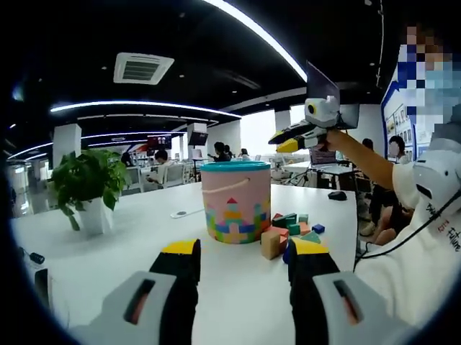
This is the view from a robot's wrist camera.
1. Is the gripper opening of 10cm too narrow to fit around the pink toy bucket @ (x=235, y=187)? Return a boolean.
True
2. If the wooden block @ (x=269, y=237) marks the destination, how far should the pink toy bucket @ (x=235, y=187) travel left/right, up/down and forward/back as the camera sees it?
7.0cm right, 10.0cm down and 5.7cm back.
